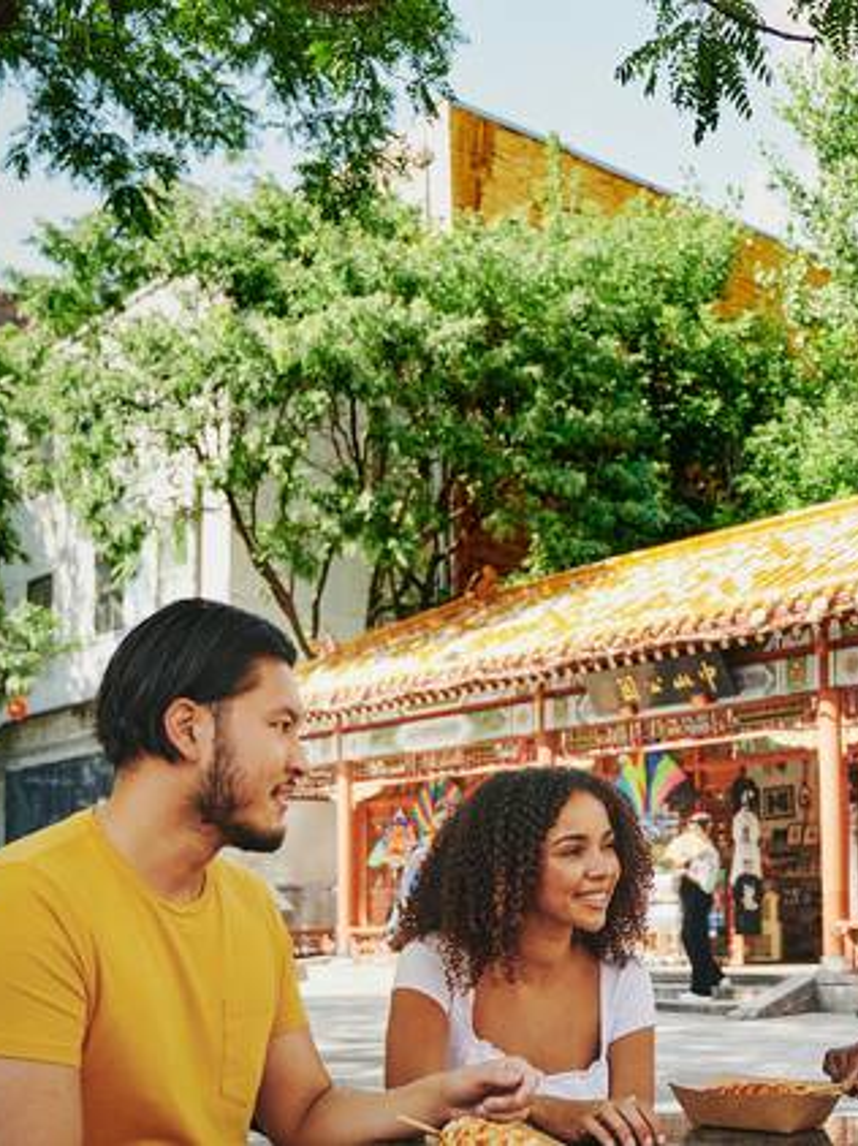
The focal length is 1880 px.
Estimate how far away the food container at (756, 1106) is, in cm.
282.0
